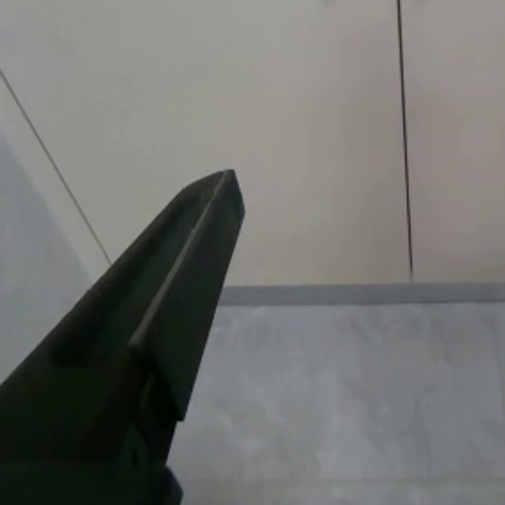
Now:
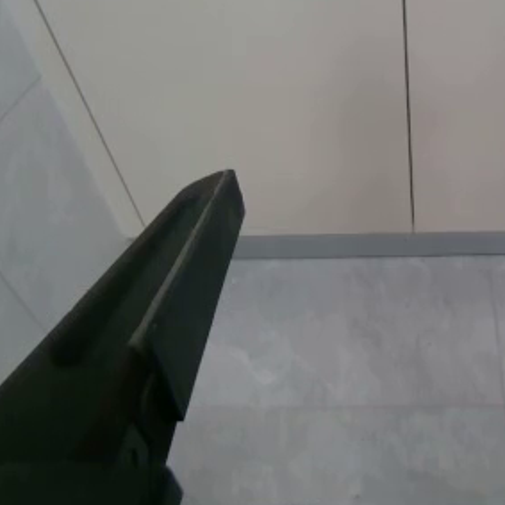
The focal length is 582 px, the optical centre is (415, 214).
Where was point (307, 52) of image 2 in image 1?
[292, 97]
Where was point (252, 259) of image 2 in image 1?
[238, 306]
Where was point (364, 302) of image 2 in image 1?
[359, 355]
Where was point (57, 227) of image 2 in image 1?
[15, 289]
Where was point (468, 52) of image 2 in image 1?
[473, 97]
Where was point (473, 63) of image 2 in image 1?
[479, 108]
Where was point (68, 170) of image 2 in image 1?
[28, 224]
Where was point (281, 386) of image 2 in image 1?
[267, 454]
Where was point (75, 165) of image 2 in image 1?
[37, 217]
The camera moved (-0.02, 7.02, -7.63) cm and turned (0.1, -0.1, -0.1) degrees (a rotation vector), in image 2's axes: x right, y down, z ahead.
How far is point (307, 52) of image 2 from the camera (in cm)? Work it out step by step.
Same point in image 1: (292, 97)
Lens distortion: small
With the camera's turn undone = (292, 97) rotated by (-0.1, 0.1, 0.1) degrees = (293, 98)
Parallax in y = 98 − 52 = 46 px
Pixels from centre = 98 − 214 = -116 px
Depth = (focal length × move down − pixels from centre × move ahead) / parallax = (582 × 7.02 − (-116) × (-7.63)) / 46 = (4085.64 − 885.08) / 46 = 3200.56 / 46 = 69.6 cm
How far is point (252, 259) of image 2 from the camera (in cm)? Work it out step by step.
Same point in image 1: (238, 306)
Lens distortion: small
With the camera's turn undone = (238, 306) rotated by (-0.1, 0.1, 0.1) degrees = (239, 307)
Parallax in y = 307 − 259 = 48 px
Pixels from centre = 307 − 214 = 93 px
Depth = (focal length × move down − pixels from centre × move ahead) / parallax = (582 × 7.02 − 93 × (-7.63)) / 48 = (4085.64 − (-709.59)) / 48 = 4795.23 / 48 = 99.9 cm
